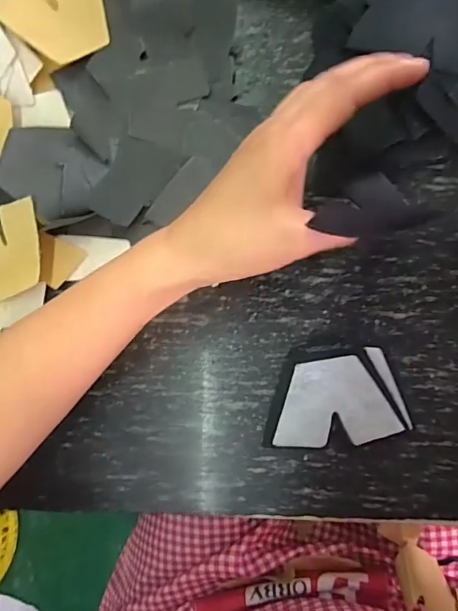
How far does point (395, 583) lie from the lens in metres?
0.401

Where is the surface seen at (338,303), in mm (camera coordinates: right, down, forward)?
(78, -1, 330)

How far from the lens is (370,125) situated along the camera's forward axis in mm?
317

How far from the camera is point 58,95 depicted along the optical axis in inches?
13.85

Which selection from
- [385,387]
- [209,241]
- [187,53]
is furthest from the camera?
[187,53]

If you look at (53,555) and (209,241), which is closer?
(209,241)

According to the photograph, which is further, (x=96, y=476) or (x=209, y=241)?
(x=96, y=476)

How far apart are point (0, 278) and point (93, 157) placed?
0.360 ft

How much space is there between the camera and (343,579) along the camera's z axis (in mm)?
394

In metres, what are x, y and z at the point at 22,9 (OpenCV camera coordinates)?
(-0.144, -0.207, 0.338)

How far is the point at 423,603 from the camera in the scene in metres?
0.381

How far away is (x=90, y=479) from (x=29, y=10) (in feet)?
1.089

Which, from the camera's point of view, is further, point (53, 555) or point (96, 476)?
point (53, 555)

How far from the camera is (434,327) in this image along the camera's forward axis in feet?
1.055

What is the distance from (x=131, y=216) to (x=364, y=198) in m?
0.161

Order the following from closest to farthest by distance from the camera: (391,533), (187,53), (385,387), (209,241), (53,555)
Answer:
(209,241)
(385,387)
(187,53)
(391,533)
(53,555)

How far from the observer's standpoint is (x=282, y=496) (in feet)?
1.051

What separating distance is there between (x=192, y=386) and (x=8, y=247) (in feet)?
0.534

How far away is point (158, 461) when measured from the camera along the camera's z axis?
0.328 metres

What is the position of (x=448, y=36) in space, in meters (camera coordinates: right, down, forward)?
(0.137, -0.167, 0.292)

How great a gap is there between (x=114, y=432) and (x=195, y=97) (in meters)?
0.246

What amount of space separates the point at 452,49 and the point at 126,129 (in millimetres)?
220

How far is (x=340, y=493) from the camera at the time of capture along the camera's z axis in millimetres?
316
